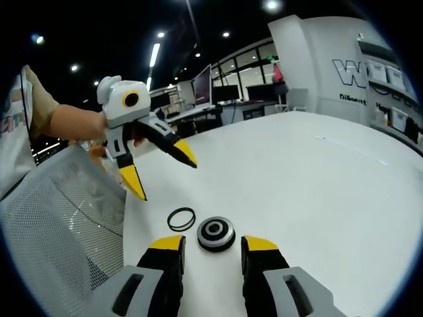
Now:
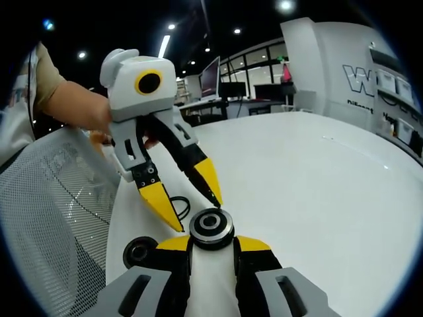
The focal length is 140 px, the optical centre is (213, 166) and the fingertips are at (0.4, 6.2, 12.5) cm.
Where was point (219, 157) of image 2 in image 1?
[217, 165]
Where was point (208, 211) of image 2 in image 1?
[212, 219]
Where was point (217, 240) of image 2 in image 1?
[220, 244]
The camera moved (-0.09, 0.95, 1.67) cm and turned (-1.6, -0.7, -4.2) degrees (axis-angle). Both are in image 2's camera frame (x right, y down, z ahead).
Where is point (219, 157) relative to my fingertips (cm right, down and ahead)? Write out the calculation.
In image 1: (217, 165)
Lens distortion: small
Without the rotation = (217, 165) rotated by (1.6, 0.7, 4.2) degrees = (219, 161)
Shift in y = 161 - 157 = 4 px, too small to triangulate
Estimated depth ≈ 28.6 cm
Right of the camera = (x - centre x) × depth / focal length = (219 - 213) × 28.6 / 140 = 1.2 cm
Down from the camera = (y - centre y) × depth / focal length = (157 - 166) × 28.6 / 140 = -1.8 cm
From the fingertips = (right, down, depth) - fingertips = (1.2, -1.8, 28.6) - (0.4, 6.2, 12.5) = (0.8, -8.0, 16.1) cm
Between the fingers? no
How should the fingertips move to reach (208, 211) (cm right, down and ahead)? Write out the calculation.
In image 1: (212, 219)
Lens distortion: small
Without the rotation = (212, 219) rotated by (1.6, 0.7, 4.2) degrees = (210, 214)
Shift in y = 214 - 211 = 3 px, too small to triangulate
Estimated depth ≈ 13.3 cm
Right of the camera = (x - centre x) × depth / focal length = (208 - 213) × 13.3 / 140 = -0.5 cm
Down from the camera = (y - centre y) × depth / focal length = (211 - 166) × 13.3 / 140 = 4.3 cm
From the fingertips = (right, down, depth) - fingertips = (-0.5, 4.3, 13.3) - (0.4, 6.2, 12.5) = (-0.9, -1.9, 0.8) cm
Between the fingers? no
